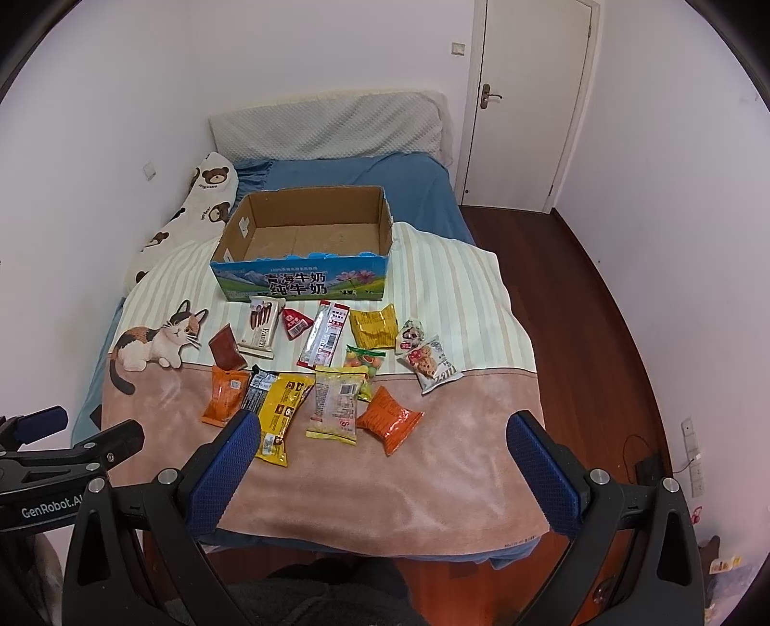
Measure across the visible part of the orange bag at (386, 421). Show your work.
Actual size ≈ 7.7 cm
Edge pixels: (367, 408), (407, 435)
Size in pixels = sqrt((407 - 367)^2 + (435 - 408)^2) = 48 px
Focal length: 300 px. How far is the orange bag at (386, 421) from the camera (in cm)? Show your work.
Depth = focal length * actual size / size in pixels = 300 * 7.7 / 48 = 48.1 cm
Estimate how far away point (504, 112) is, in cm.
147.2
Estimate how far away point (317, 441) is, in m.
0.441
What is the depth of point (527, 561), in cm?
78.6
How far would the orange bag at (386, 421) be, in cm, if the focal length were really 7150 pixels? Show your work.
Depth = focal length * actual size / size in pixels = 7150 * 7.7 / 48 = 1147.0 cm
